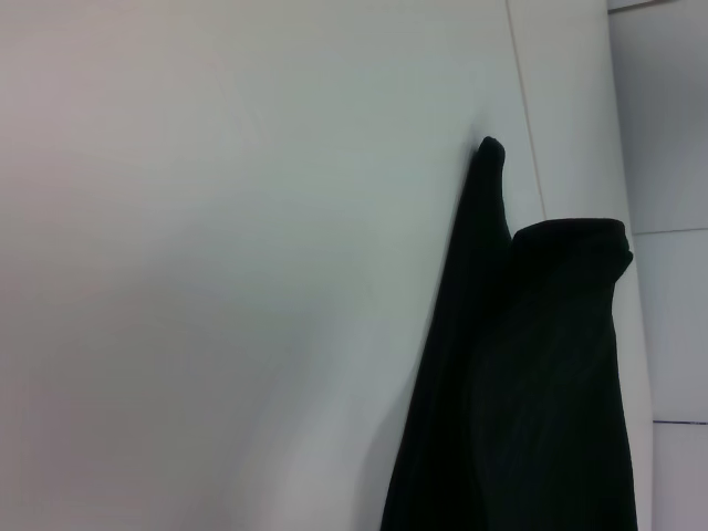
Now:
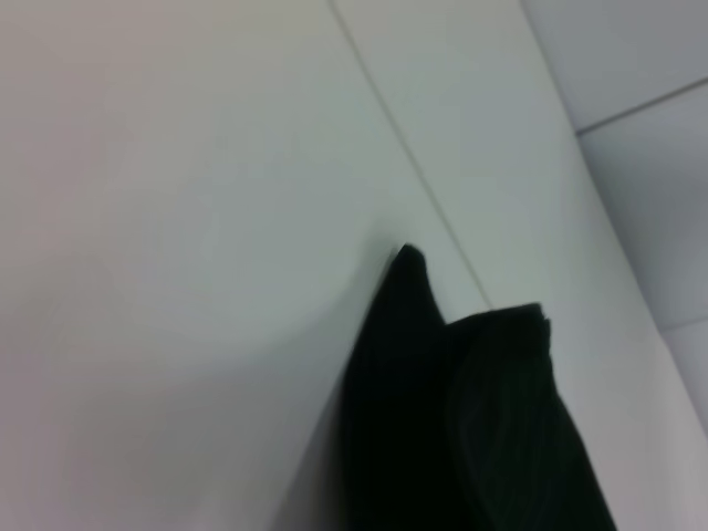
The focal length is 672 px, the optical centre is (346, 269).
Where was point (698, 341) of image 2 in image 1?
[663, 251]
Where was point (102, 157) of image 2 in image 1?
out of view
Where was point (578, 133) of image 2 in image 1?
[609, 11]
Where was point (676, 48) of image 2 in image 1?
out of view
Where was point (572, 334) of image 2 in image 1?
[574, 187]
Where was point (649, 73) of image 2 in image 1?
out of view
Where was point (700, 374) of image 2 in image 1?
[656, 284]
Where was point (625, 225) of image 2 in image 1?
[628, 121]
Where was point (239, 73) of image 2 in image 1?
out of view
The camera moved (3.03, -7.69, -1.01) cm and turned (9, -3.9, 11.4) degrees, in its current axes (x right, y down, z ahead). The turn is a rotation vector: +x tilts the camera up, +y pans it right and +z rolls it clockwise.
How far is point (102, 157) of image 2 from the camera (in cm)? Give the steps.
In image 1: out of view, so can't triangulate
Depth ≈ 19.0 cm
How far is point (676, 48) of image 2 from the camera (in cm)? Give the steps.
In image 1: out of view, so can't triangulate
Depth ≈ 83.1 cm
